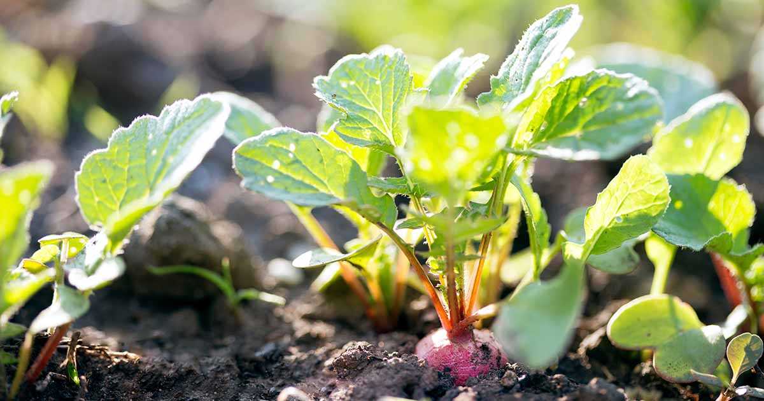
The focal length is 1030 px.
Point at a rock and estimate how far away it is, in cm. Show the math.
Position in the image: (188, 247)
Endpoints: (125, 247), (260, 263)
Size in the image = √((260 − 125)² + (263 − 247)²) = 136 px
Actual size ≈ 4.6 cm
Depth = focal length × actual size / size in the image = 1030 × 4.6 / 136 = 34.8 cm
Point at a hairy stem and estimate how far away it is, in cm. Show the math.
Position in the image: (331, 244)
Endpoints: (290, 202), (381, 321)
Size in the image = √((381 − 290)² + (321 − 202)²) = 150 px
Actual size ≈ 4.9 cm
Depth = focal length × actual size / size in the image = 1030 × 4.9 / 150 = 33.6 cm
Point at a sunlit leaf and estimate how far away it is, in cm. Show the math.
Position in the image: (146, 164)
Endpoints: (84, 216), (218, 102)
Size in the image = √((218 − 84)² + (216 − 102)²) = 176 px
Actual size ≈ 4.6 cm
Depth = focal length × actual size / size in the image = 1030 × 4.6 / 176 = 26.9 cm
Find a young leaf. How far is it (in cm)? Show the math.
Position in the image: (309, 172)
Endpoints: (237, 146), (396, 207)
Size in the image = √((396 − 237)² + (207 − 146)²) = 170 px
Actual size ≈ 4.4 cm
Depth = focal length × actual size / size in the image = 1030 × 4.4 / 170 = 26.7 cm
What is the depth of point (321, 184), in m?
0.265
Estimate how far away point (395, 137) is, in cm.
27.8
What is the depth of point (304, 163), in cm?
26.4
